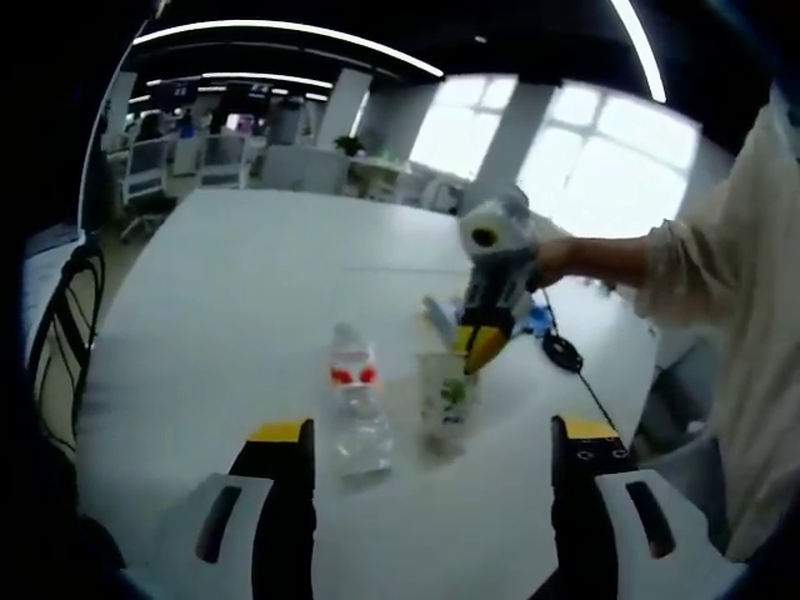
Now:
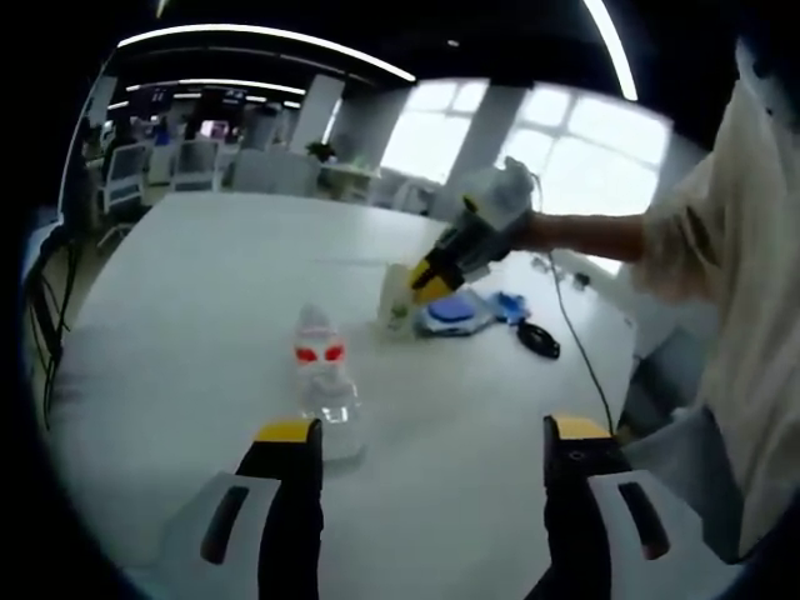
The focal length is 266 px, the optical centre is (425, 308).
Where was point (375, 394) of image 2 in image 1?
[403, 407]
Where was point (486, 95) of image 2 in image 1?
[515, 92]
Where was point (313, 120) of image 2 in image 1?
[340, 114]
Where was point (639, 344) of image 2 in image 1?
[661, 354]
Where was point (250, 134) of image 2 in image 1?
[277, 127]
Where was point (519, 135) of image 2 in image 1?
[548, 134]
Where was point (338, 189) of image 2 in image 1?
[367, 182]
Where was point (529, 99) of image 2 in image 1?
[558, 97]
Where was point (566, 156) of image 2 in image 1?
[596, 156]
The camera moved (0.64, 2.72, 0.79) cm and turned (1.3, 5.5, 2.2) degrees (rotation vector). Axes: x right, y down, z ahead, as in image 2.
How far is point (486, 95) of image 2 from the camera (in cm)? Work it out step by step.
Match in image 1: (515, 92)
Lens distortion: too large to triangulate
Estimated depth ≈ 259.2 cm
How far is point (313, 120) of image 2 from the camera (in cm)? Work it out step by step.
Match in image 1: (340, 114)
Lens distortion: too large to triangulate
Estimated depth ≈ 409.3 cm
